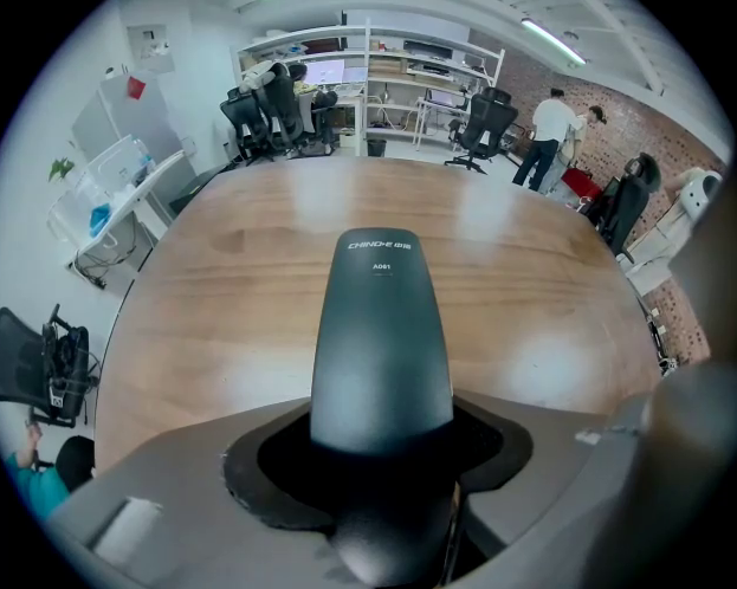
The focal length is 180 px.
- Is the surface at column 525, row 211 further back in the scene than the surface at column 323, row 208?
[A] No
[B] Yes
- B
- How much extra distance from the camera does the surface at column 466, row 239 have compared with the surface at column 523, row 317?
[A] 1.2 centimeters
[B] 2.3 centimeters
[C] 4.2 centimeters
[D] 7.6 centimeters
- C
- the camera and the surface at column 246, row 369 less than 20 centimeters apart?
[A] Yes
[B] No
- A
- Of the surface at column 249, row 364 and the surface at column 222, row 234, which sits deeper in the scene?
[A] the surface at column 222, row 234
[B] the surface at column 249, row 364
- A
- Measure the straight-line distance from the surface at column 222, row 234 to the surface at column 323, row 208.
[A] 24.6 centimeters
[B] 11.7 centimeters
- B
- How far is the surface at column 249, row 364 to the surface at column 523, row 317?
[A] 40.3 centimeters
[B] 10.9 centimeters
[C] 21.0 centimeters
- C
